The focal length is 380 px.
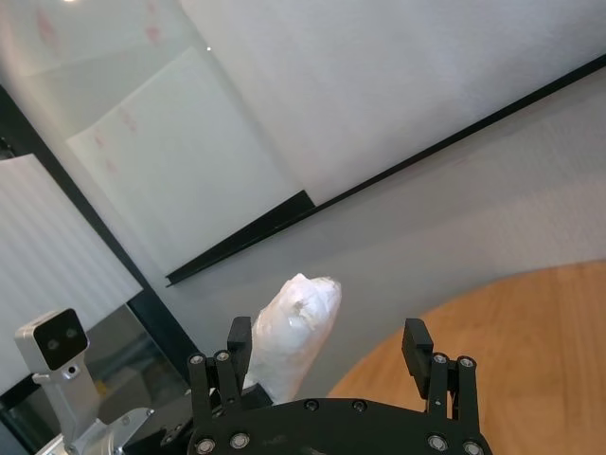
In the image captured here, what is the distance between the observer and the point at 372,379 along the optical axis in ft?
1.917

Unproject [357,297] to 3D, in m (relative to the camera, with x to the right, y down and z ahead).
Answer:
(0.134, 0.166, 0.922)

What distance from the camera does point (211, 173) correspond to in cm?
106.3

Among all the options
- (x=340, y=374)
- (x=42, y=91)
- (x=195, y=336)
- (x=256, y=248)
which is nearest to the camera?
(x=256, y=248)

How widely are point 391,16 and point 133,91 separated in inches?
34.79

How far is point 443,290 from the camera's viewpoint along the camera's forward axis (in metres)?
0.721

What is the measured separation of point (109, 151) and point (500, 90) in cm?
148.2

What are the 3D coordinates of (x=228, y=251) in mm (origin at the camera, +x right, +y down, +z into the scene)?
(-247, 73, 1246)

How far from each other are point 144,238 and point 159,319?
28.76 inches

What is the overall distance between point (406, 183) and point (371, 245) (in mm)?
184

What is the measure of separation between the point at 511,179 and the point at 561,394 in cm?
28.4

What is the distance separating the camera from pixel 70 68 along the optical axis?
4.372ft

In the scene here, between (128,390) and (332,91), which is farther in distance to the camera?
(128,390)

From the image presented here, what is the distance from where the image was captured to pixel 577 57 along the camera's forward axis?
39.0 centimetres

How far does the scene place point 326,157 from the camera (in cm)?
70.4

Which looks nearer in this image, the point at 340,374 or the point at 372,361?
the point at 372,361

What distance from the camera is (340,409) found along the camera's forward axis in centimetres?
11.1

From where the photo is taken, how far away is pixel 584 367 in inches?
14.80

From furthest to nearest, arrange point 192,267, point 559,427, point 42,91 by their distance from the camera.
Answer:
point 42,91
point 192,267
point 559,427

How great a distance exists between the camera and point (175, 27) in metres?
0.828

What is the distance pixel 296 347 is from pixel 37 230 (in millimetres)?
2222

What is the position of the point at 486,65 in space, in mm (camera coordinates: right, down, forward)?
(222, -199, 449)

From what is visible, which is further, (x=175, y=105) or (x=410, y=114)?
(x=175, y=105)
